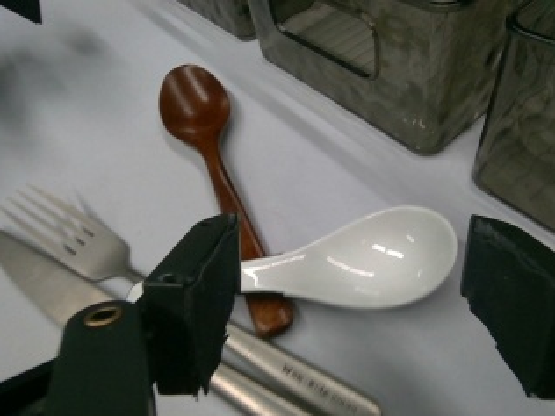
**If the image were rotated by 180 degrees, would the wooden spoon at pixel (194, 100) lie to the left or right of the white spoon at pixel (378, 265)?**
right

**In image coordinates where y increases downward, which object has the bigger y value: the wooden spoon at pixel (194, 100) or the white spoon at pixel (378, 265)?**
the white spoon

**To move the wooden spoon at pixel (194, 100) farther from the middle of the picture, which way would it have to go, left or right?**
left

**Is `depth(the wooden spoon at pixel (194, 100)) - depth(the white spoon at pixel (378, 265))` negative or positive?**
positive

